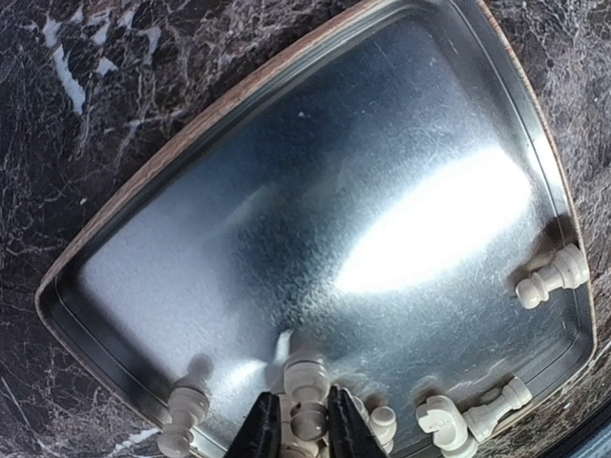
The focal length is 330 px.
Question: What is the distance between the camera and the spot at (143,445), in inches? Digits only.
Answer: 5.0

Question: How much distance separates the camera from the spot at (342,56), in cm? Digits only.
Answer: 7.9

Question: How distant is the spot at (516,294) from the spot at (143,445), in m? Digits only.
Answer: 0.182

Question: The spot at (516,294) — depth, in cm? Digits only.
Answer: 10.2

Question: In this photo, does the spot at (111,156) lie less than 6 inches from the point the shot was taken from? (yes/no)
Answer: Yes

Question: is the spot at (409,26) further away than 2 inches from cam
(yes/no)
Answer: Yes

